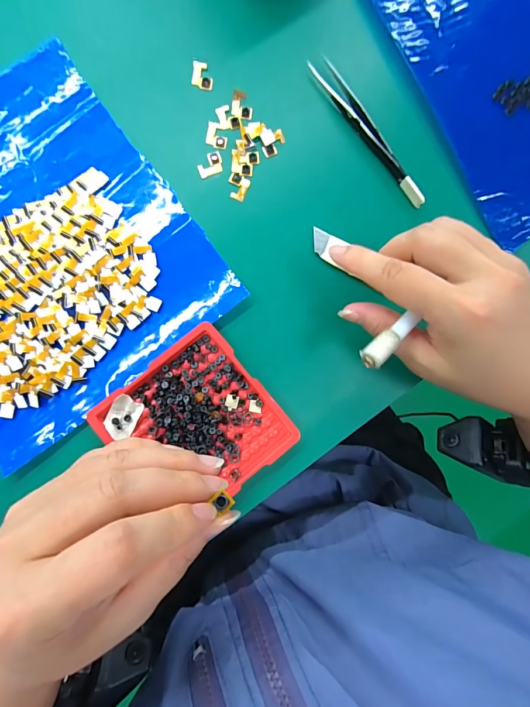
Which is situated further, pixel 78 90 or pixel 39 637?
pixel 78 90

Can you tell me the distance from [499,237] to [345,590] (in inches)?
10.14

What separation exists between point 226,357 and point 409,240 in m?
0.131

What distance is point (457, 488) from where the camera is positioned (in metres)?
0.443

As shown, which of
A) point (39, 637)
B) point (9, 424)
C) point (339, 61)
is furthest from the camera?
point (339, 61)

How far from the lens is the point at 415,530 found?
0.897 ft

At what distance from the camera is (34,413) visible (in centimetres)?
23.2

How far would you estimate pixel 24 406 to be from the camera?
231mm

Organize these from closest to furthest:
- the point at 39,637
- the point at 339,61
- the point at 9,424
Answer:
1. the point at 39,637
2. the point at 9,424
3. the point at 339,61

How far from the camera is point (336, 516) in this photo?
0.946 feet

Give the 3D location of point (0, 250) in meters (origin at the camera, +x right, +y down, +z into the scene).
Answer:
(-0.177, -0.069, 0.236)

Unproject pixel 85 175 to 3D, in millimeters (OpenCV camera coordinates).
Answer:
(-123, -122, 242)

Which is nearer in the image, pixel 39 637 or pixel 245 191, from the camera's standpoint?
pixel 39 637

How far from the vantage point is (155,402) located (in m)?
0.234

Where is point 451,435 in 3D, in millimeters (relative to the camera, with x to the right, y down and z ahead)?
(131, 58, 247)

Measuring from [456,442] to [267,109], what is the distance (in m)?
0.270

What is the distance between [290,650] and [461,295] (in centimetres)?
19.8

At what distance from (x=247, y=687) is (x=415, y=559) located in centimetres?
13.7

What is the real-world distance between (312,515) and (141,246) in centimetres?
24.7

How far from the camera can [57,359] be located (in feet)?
0.765

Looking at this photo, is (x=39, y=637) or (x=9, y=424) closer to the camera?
(x=39, y=637)

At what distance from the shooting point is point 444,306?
0.162 metres

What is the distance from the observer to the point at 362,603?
0.660 ft
